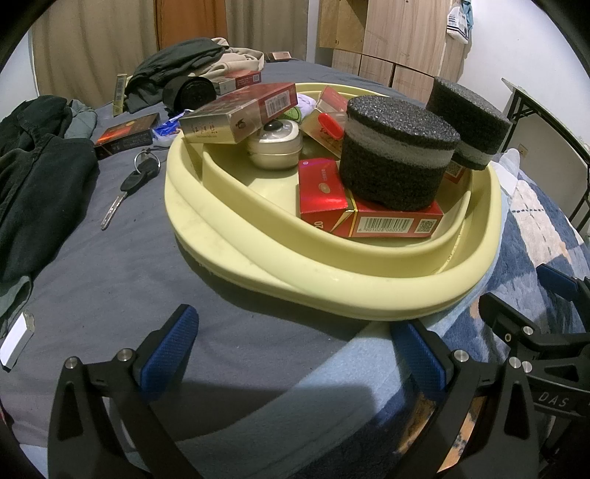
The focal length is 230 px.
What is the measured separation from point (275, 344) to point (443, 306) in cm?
7.7

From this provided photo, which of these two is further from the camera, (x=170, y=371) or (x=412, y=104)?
(x=412, y=104)

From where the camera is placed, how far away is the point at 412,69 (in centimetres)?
115.0

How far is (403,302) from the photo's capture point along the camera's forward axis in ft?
0.253

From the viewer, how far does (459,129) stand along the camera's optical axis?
106mm

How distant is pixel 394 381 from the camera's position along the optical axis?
0.080 meters

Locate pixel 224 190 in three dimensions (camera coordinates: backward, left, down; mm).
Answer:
(-128, 41, -31)

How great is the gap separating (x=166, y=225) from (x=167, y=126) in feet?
0.532

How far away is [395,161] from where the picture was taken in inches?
3.90

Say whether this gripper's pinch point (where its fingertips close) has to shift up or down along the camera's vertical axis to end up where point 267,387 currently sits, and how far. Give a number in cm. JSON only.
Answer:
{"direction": "down", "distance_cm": 2.9}

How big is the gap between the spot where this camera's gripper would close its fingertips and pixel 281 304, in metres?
0.023

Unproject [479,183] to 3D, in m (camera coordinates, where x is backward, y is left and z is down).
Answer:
(-0.133, -0.153, -0.048)

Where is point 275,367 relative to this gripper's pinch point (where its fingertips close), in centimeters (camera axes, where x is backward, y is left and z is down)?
(4.1, 0.7, 2.1)

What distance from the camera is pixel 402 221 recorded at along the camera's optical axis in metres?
0.123

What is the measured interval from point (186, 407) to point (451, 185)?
22.3cm

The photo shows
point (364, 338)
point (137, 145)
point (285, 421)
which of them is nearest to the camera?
point (285, 421)

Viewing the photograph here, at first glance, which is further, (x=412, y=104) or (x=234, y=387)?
(x=412, y=104)

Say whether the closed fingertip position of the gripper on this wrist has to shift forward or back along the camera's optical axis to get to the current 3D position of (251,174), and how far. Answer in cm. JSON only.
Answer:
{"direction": "forward", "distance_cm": 4.3}

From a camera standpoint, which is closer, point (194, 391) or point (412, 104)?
point (194, 391)

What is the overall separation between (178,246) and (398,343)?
13.6 centimetres

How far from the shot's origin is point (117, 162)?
195 millimetres

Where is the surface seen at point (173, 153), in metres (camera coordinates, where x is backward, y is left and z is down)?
(-0.140, 0.087, -0.065)

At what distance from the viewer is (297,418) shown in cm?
6.9

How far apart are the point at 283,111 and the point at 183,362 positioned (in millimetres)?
184

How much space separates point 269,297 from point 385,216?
7.7 cm

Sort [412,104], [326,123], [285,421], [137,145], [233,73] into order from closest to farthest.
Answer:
1. [285,421]
2. [412,104]
3. [326,123]
4. [137,145]
5. [233,73]

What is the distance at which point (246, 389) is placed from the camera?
8.4 centimetres
